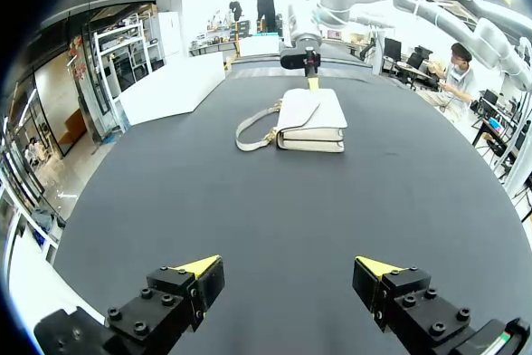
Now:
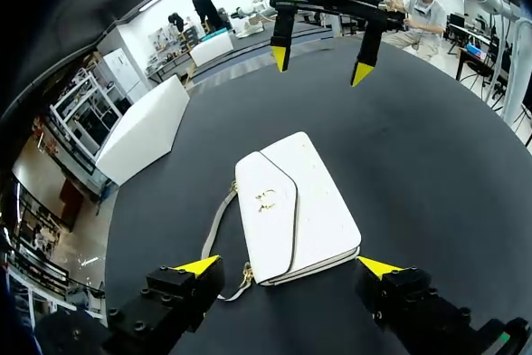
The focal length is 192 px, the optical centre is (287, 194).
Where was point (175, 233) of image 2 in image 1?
[167, 178]
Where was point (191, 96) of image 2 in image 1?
[226, 77]
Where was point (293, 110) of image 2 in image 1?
hidden
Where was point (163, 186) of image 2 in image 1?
[172, 137]
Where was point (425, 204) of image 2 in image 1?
[413, 224]
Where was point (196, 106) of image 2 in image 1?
[228, 86]
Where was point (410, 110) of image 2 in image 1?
[419, 148]
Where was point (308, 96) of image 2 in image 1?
hidden
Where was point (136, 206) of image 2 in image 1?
[138, 147]
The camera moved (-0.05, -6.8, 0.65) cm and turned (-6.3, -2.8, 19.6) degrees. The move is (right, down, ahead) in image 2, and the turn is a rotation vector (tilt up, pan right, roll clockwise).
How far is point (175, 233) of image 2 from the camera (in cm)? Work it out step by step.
Same point in image 1: (167, 178)
Lens distortion: too large to triangulate
Depth by eye ≈ 33.7 cm
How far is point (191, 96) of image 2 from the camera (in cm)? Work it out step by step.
Same point in image 1: (226, 77)
Lens distortion: too large to triangulate
Depth by eye ≈ 74.3 cm
